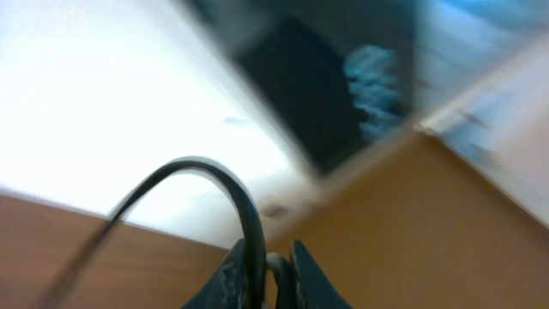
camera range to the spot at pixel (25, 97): 0.356 m.
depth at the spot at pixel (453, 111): 0.948 m.
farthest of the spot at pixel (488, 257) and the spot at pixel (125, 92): The spot at pixel (488, 257).
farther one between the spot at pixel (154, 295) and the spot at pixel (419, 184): The spot at pixel (419, 184).
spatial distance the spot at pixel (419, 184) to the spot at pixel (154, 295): 0.824 m.
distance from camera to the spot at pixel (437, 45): 0.690 m.
